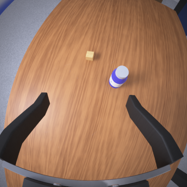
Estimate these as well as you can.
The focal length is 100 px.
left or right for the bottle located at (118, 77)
right
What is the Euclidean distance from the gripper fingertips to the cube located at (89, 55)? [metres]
~0.215 metres
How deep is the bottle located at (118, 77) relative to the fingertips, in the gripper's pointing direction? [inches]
~4.1 inches
